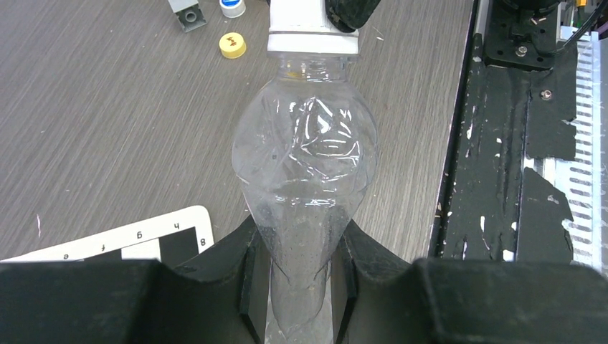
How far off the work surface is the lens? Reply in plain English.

The camera is 11.4 inches above the work surface.

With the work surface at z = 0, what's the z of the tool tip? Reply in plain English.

To bring its tips level with the work surface, the hand must descend 5.7 inches.

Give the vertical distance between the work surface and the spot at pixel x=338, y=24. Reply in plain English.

Relative to the work surface, the height of the spot at pixel x=338, y=24 is 8.6 inches.

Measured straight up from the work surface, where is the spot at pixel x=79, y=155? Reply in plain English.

Relative to the work surface, the height of the spot at pixel x=79, y=155 is 0.0 inches.

